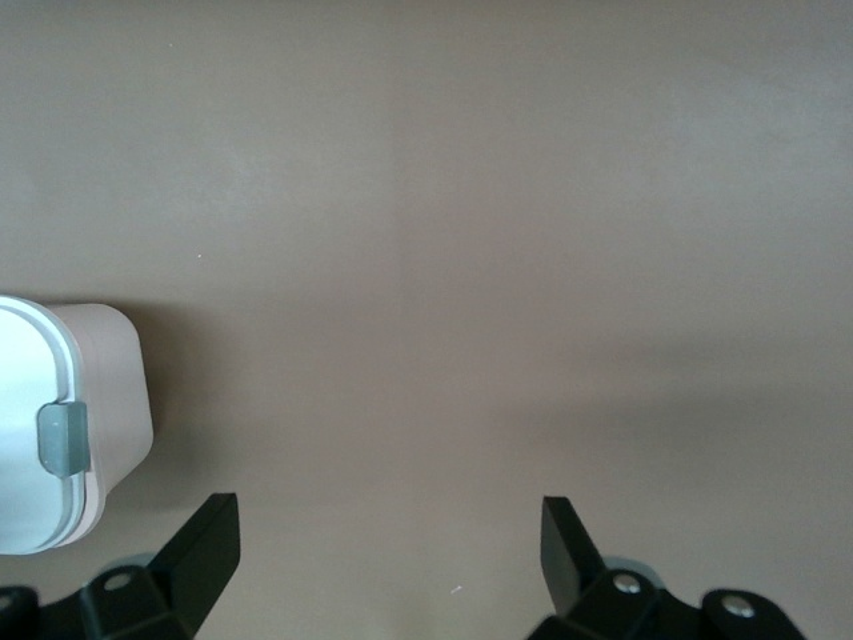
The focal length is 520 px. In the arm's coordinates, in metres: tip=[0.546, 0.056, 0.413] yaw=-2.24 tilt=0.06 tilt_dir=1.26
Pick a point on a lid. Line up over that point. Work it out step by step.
Lid: pixel (43, 412)
Spot straight below the gripper: (437, 325)
Offset right in the picture ≈ -0.331 m
Offset up in the picture ≈ -0.051 m
Picture right, in the arm's axes = (cos(yaw), sin(yaw)) = (cos(-2.24), sin(-2.24)) = (-0.620, -0.784)
Picture up, in the arm's axes = (-sin(yaw), cos(yaw)) = (0.784, -0.620)
Move = offset right × picture right + offset up × picture up = -0.331 × (-0.620, -0.784) + (-0.051) × (0.784, -0.620) = (0.165, 0.291) m
Goal = tip + move = (0.546, 0.056) + (0.165, 0.291) = (0.711, 0.347) m
Length of the move = √(0.165² + 0.291²) = 0.335 m
Lined up before the move (within 0.02 m)? 0.335 ≥ 0.02, so no
